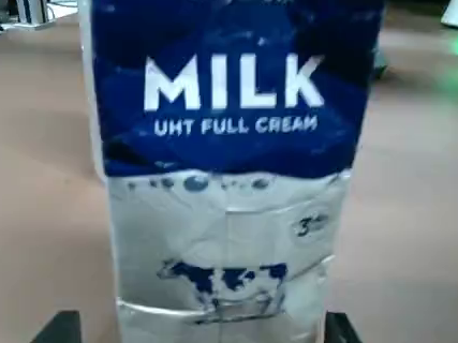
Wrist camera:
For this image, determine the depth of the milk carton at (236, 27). about 3.8 inches
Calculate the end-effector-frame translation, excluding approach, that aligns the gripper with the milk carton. 0.4 inches right and 3.7 inches up
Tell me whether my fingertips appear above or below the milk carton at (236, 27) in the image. below
